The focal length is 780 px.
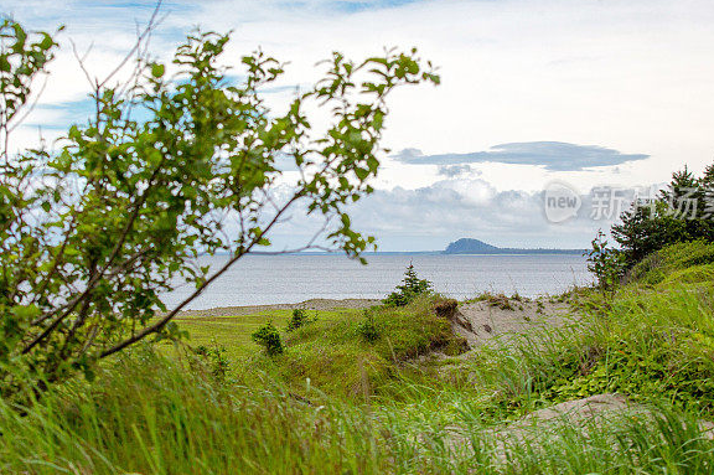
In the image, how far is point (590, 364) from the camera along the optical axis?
25.0 feet

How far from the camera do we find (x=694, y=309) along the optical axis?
8.10m

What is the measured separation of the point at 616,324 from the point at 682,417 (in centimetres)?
209

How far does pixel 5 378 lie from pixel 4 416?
0.84 metres

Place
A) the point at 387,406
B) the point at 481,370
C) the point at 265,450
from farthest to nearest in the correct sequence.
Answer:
the point at 481,370, the point at 387,406, the point at 265,450

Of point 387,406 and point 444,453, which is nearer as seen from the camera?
point 444,453

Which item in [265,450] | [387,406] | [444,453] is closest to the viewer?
[265,450]

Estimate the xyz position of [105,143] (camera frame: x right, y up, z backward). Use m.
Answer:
(-1.38, 0.52, -4.22)

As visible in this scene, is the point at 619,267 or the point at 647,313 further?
the point at 619,267

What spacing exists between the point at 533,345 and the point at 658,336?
117 centimetres

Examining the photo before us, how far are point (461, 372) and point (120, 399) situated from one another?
5169 millimetres

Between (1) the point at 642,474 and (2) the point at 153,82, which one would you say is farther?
(1) the point at 642,474

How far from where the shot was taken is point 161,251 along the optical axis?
4.34 metres

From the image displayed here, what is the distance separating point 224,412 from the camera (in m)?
4.08

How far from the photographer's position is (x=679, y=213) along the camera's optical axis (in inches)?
736

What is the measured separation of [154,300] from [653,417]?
347 centimetres

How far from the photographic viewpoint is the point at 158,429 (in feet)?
13.1

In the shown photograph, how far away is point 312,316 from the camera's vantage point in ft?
51.0

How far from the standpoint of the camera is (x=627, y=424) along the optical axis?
18.1 ft

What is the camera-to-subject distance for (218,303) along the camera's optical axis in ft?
166

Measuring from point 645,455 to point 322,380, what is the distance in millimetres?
5341

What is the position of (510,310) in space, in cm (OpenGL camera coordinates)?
(277, -132, -1435)

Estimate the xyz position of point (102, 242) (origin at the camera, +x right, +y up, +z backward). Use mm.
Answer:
(-1455, -28, -4400)
